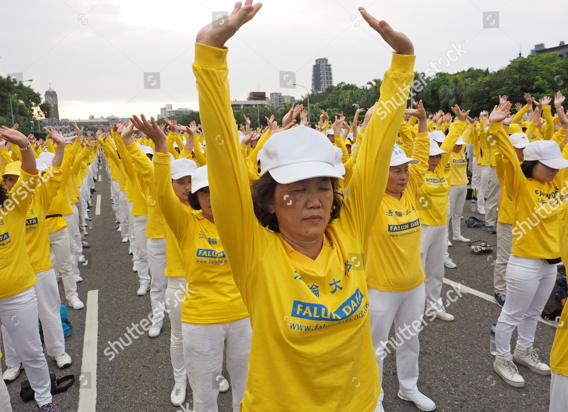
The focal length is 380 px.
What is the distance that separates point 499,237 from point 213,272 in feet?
14.8

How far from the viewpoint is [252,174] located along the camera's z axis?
422 cm

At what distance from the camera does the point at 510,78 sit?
1141 inches

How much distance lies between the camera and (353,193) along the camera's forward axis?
1.95 metres

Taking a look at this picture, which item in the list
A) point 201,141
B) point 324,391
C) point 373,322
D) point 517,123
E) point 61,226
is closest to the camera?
point 324,391

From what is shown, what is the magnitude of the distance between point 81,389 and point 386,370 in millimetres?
3339

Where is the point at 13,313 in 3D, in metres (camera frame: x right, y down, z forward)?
(-2.47, 0.98, 3.55)

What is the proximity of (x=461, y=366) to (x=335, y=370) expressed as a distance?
3286 mm

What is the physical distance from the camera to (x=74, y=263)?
23.6ft

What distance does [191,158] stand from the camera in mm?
6987

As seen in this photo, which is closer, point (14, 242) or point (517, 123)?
point (14, 242)

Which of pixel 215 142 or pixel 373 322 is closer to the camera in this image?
pixel 215 142

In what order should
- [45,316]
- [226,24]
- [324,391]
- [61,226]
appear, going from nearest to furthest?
1. [226,24]
2. [324,391]
3. [45,316]
4. [61,226]

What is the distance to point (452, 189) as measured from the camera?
27.7 feet

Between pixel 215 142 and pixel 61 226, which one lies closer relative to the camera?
pixel 215 142

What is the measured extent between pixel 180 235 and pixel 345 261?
6.07 feet

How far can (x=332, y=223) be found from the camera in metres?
1.89

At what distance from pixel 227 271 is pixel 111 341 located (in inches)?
124

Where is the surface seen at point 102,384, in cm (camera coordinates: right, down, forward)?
(-200, 196, 428)

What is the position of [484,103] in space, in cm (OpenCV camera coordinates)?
(1647, -844, 3120)

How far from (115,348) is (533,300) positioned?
196 inches

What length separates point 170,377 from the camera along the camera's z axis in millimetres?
4363

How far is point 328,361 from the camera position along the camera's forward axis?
161 centimetres
